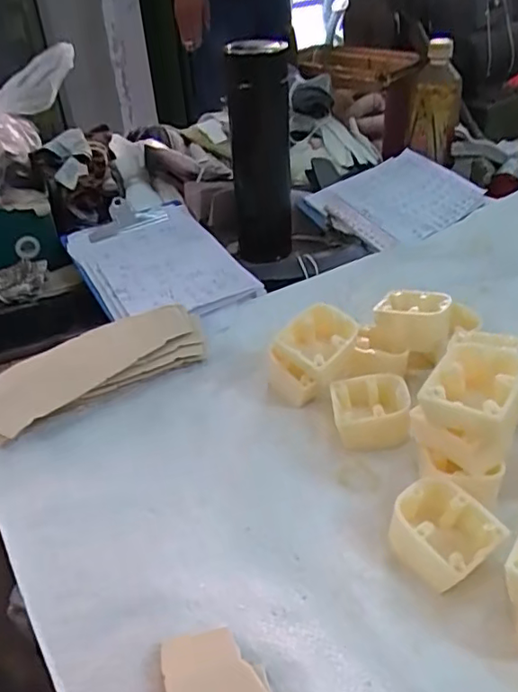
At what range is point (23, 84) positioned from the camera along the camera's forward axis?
0.689 meters

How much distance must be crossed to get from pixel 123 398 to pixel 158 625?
0.211 m

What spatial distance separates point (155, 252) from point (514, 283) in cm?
37.5

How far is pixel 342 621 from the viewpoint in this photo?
31.9 centimetres

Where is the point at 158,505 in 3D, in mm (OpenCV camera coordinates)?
(-68, 108, 389)

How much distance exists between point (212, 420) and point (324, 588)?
0.169m

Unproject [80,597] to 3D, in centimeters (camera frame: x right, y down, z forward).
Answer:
(-10.5, 14.7, 33.5)

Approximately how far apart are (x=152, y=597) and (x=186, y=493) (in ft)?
0.267

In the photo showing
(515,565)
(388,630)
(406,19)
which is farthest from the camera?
(406,19)

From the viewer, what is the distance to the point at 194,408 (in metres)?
0.476

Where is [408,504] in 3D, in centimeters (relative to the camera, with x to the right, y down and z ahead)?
(9.3, 9.8, 35.4)

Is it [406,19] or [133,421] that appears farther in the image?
[406,19]

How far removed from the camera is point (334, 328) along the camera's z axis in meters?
0.461

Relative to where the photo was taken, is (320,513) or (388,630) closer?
(388,630)

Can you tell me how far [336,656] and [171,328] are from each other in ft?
0.950

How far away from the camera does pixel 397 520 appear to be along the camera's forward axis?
344 millimetres

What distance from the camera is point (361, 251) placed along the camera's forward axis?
65.9cm

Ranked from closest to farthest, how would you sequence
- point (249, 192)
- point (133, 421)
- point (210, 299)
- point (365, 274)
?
point (133, 421) → point (210, 299) → point (365, 274) → point (249, 192)

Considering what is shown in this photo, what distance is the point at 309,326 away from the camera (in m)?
0.465

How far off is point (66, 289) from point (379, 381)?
0.365 meters

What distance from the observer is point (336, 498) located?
38.8 cm

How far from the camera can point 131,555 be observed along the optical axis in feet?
1.170

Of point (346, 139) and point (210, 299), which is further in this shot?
point (346, 139)
